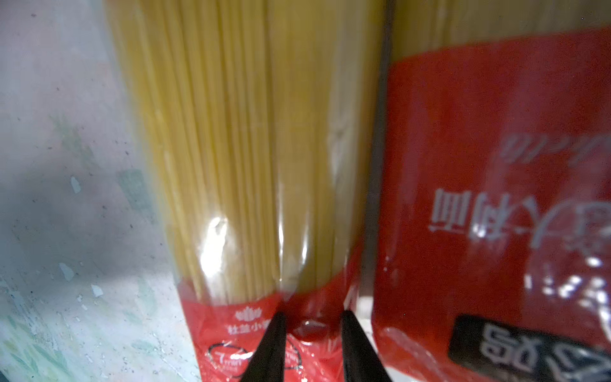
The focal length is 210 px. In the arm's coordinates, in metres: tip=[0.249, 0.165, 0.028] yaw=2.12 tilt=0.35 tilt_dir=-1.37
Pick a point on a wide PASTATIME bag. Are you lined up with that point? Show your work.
Wide PASTATIME bag: pixel (251, 78)
Spot straight below the gripper: (308, 318)
Gap right in the image ≈ -0.016 m
Gap up in the image ≈ 0.088 m
Image right, in the arm's axes = (cos(yaw), sin(yaw)) = (cos(2.12), sin(2.12)) = (-0.522, 0.853)
Image up, in the arm's axes = (-sin(yaw), cos(yaw)) = (-0.853, -0.522)
Move = gap right · image right + gap up · image up = -0.016 · (-0.522, 0.853) + 0.088 · (-0.853, -0.522) = (-0.067, -0.060) m
Target = tip + move = (0.249, 0.165) + (-0.067, -0.060) = (0.182, 0.105) m
Length of the move = √((-0.067)² + (-0.060)²) = 0.090 m
Lined up (within 0.02 m)? 0.090 ≥ 0.02, so no
